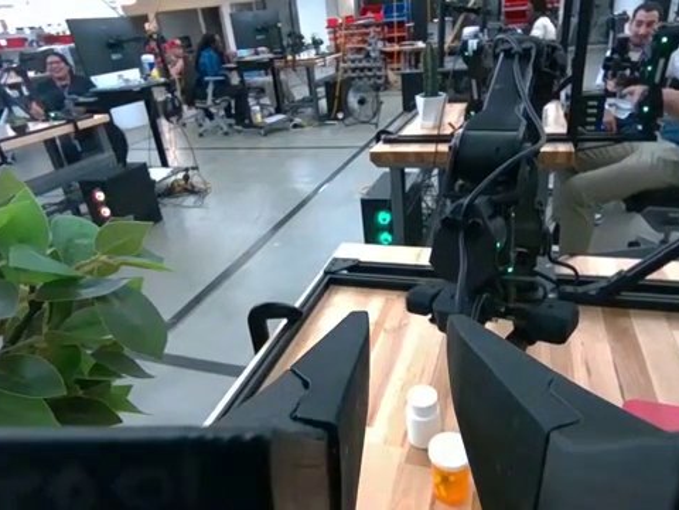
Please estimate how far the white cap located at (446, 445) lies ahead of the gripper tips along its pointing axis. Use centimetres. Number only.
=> 29.0
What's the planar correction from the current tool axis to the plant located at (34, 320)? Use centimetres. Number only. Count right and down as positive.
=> -16.2, 4.0
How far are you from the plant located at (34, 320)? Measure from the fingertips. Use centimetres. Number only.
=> 18.8
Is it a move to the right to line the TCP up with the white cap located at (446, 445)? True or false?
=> True.
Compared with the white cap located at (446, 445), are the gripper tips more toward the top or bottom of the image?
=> Top.
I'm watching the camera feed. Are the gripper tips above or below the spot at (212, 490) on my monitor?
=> Above.
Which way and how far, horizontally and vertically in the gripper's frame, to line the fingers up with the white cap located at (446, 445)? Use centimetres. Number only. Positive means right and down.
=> 6.7, 29.4
